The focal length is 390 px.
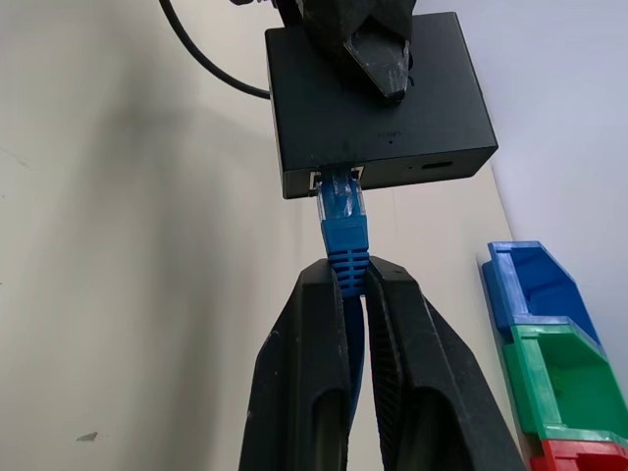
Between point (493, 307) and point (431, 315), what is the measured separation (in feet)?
1.542

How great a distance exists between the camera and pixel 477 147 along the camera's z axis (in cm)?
10.4

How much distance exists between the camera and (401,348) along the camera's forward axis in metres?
0.064

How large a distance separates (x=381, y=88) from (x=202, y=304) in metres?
0.148

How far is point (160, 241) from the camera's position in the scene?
203 mm

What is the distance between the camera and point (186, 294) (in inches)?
7.90

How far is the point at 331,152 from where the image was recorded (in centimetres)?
10.1

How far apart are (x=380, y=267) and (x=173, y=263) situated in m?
0.144

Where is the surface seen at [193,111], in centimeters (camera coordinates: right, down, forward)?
(-7.9, -8.5, 26.6)

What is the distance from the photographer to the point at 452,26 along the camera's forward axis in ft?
0.420

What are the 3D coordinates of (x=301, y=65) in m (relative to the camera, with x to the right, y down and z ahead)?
(-0.002, -0.047, 0.107)

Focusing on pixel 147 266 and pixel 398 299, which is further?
pixel 147 266

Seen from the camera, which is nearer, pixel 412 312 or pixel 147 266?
pixel 412 312

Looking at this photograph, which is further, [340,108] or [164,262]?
[164,262]

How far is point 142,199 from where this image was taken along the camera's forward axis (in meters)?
0.208

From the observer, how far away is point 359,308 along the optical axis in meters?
0.090

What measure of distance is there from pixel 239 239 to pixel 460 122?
0.166m

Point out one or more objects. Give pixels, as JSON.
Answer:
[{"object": "still-plugged blue ethernet cable", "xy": [341, 231]}]
